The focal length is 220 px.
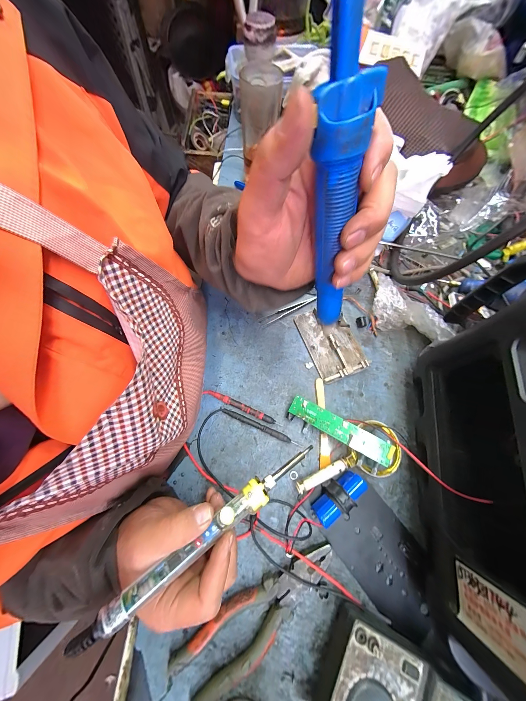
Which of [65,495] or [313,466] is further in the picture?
[313,466]

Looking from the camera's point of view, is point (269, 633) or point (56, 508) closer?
point (56, 508)

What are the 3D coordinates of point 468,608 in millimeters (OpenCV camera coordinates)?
(183, 229, 200)

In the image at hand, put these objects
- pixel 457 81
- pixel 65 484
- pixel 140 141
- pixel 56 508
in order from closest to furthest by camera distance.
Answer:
pixel 65 484
pixel 56 508
pixel 140 141
pixel 457 81

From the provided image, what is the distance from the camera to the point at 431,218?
412 mm

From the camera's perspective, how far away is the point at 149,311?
0.197 meters

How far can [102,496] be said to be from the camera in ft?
0.685

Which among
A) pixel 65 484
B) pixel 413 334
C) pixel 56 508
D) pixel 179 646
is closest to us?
pixel 65 484

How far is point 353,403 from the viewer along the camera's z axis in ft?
1.081

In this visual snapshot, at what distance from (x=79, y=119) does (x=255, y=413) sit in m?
0.316

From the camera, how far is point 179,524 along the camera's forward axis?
189 mm

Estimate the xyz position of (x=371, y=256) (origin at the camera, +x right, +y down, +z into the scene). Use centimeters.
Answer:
(8.0, -7.0, 16.6)

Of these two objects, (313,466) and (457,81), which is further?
(457,81)

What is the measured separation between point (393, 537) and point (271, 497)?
0.510 ft

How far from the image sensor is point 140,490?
0.235 m

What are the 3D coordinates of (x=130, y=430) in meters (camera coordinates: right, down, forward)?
(-0.095, 0.057, 0.161)

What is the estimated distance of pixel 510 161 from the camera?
431mm

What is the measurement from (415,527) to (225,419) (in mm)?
276

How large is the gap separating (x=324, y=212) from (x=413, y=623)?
430mm

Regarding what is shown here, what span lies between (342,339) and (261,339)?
0.129 m

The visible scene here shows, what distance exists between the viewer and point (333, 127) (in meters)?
0.110

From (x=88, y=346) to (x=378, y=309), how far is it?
14.41 inches

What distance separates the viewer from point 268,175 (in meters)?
0.124
